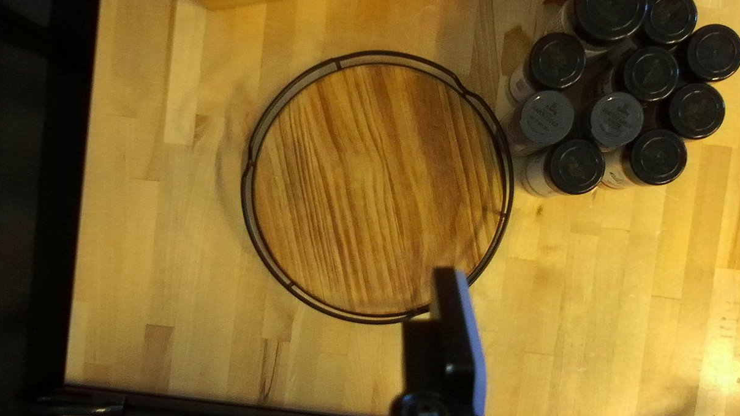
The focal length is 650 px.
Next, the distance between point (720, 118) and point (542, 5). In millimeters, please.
around 196 mm
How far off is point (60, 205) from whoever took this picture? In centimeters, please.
around 83.9 cm
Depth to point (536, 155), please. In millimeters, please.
around 528 mm
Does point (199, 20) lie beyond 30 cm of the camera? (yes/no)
yes
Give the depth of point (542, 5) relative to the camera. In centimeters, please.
around 61.1 cm
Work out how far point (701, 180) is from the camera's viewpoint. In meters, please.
around 0.605 m
